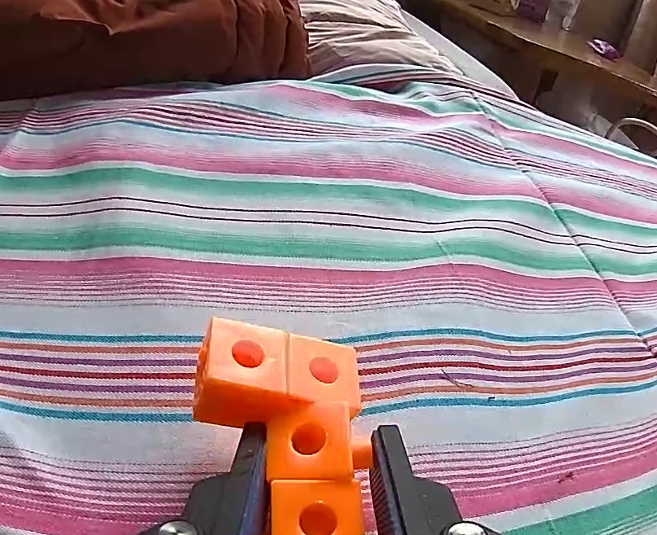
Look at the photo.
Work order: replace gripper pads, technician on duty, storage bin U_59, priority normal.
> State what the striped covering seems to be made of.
Woven fabric
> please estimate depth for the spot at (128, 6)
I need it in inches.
12.2
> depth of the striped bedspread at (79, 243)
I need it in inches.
7.3
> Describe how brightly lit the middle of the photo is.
Brightly lit
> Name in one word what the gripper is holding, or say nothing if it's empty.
Blocks
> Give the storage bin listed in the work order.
U_59
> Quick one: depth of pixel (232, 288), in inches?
7.3
